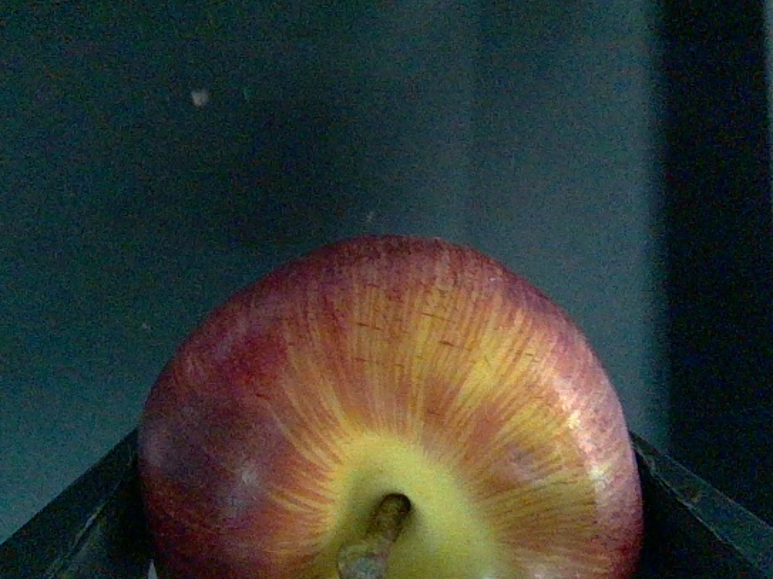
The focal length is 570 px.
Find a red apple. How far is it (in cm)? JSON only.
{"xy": [386, 450], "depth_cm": 6.9}
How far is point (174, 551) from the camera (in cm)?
7.2
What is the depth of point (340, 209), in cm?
29.3
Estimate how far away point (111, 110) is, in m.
0.286
